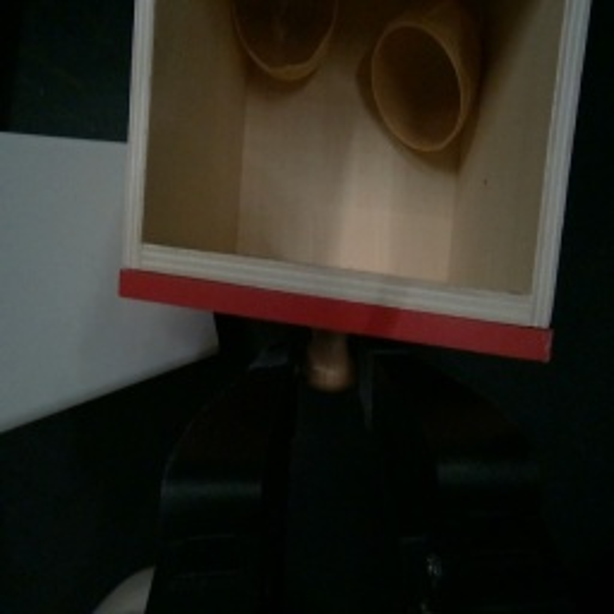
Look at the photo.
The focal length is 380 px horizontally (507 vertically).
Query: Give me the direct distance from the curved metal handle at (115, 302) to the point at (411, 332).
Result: not in the image
Query: Between the point at (339, 159) and the point at (519, 461), which is further from where the shot was taken?
Result: the point at (339, 159)
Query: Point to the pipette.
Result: not in the image
